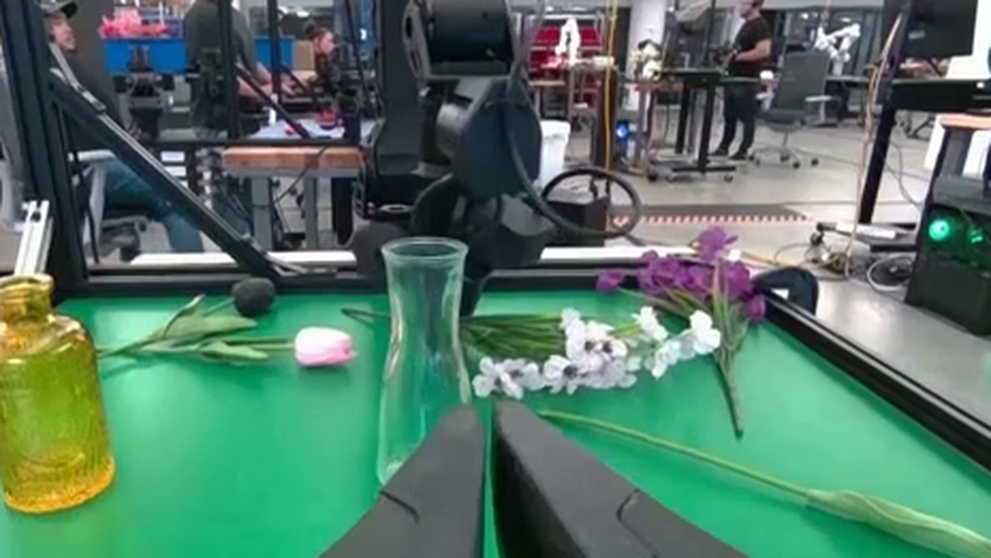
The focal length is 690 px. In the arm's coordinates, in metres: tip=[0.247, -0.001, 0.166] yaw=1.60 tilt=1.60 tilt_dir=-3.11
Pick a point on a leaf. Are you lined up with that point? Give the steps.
Leaf: pixel (927, 531)
Where the gripper would land if lowered straight down: below the image
Gap right in the image ≈ 0.263 m
Gap up in the image ≈ 0.204 m
Image right, in the arm's axes = (cos(yaw), sin(yaw)) = (cos(1.60), sin(1.60)) = (-0.029, 1.000)
Image up, in the arm's axes = (-sin(yaw), cos(yaw)) = (-1.000, -0.029)
Move = gap right × image right + gap up × image up = 0.263 × (-0.029, 1.000) + 0.204 × (-1.000, -0.029) = (-0.212, 0.257) m
Goal = tip + move = (0.247, -0.001) + (-0.212, 0.257) = (0.035, 0.256) m
Distance to move = √((-0.212)² + 0.257²) = 0.333 m
Lined up (within 0.02 m)? 0.333 ≥ 0.02, so no
